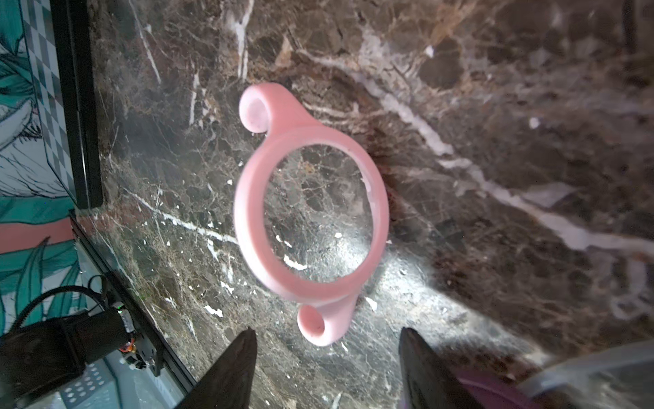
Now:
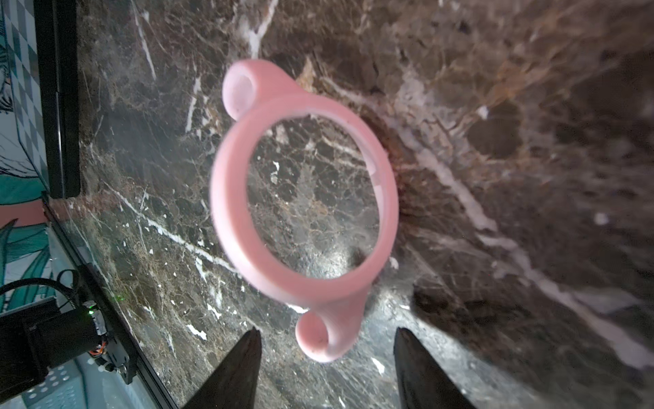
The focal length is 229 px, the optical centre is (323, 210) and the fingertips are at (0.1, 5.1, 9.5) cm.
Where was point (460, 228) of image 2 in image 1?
[423, 158]
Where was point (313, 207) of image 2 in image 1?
[302, 168]
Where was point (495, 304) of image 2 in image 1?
[460, 221]
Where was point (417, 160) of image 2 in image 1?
[382, 105]
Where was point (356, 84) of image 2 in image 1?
[326, 49]
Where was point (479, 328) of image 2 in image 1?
[450, 246]
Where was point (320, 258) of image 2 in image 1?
[313, 214]
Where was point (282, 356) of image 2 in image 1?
[289, 315]
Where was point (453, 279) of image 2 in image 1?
[423, 206]
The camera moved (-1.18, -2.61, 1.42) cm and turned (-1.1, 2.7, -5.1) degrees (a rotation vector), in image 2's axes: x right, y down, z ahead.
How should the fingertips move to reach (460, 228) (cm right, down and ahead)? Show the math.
Match in image 1: (423, 158)
Lens distortion: small, but non-square pixels can throw off triangulation
Depth by eye ≈ 8.9 cm
Right of the camera = (x − centre x) × depth / focal length = (460 − 323) × 8.9 / 229 = 5.3 cm
Down from the camera = (y − centre y) × depth / focal length = (228 − 210) × 8.9 / 229 = 0.7 cm
From the fingertips = (right, down, depth) − fingertips = (5.3, 0.7, 8.9) − (0.1, 5.1, 9.5) = (5.2, -4.4, -0.6) cm
Would closing now pinch that exact spot? no
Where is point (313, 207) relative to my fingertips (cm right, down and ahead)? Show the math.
Match in image 1: (302, 168)
Lens distortion: small
Without the rotation = (302, 168) rotated by (1.1, -2.7, 5.1) degrees = (295, 161)
Shift in y = 161 − 207 = -46 px
Pixels from centre = 161 − 210 = -49 px
Depth = (focal length × move down − pixels from centre × move ahead) / shift = (229 × (-2.61) − (-49) × 1.42) / (-46) = (-597.69 − (-69.58)) / (-46) = -528.11 / (-46) = 11.5 cm
Right of the camera = (x − centre x) × depth / focal length = (313 − 323) × 11.5 / 229 = -0.5 cm
Down from the camera = (y − centre y) × depth / focal length = (207 − 210) × 11.5 / 229 = -0.2 cm
From the fingertips = (right, down, depth) − fingertips = (-0.5, -0.2, 11.5) − (0.1, 5.1, 9.5) = (-0.6, -5.3, 2.0) cm
Would closing now pinch that exact spot? no
